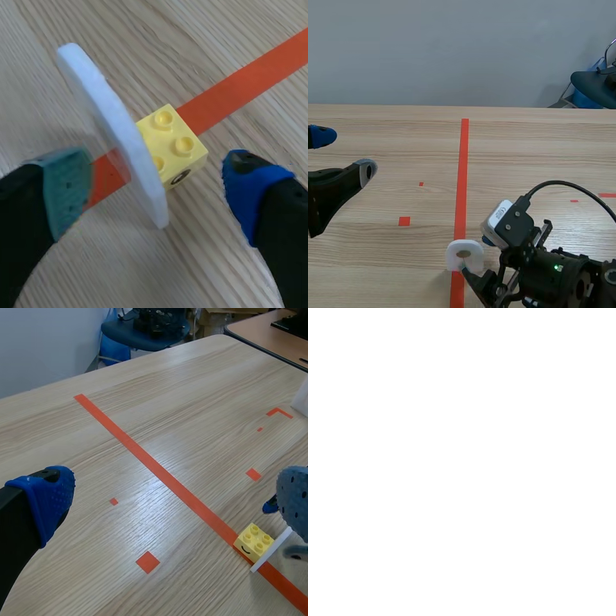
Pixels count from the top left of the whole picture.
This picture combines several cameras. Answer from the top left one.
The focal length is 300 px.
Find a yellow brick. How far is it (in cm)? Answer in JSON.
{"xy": [173, 148], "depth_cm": 13.3}
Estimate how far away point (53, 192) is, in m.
0.108
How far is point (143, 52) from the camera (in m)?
0.179
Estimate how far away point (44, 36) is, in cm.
18.4
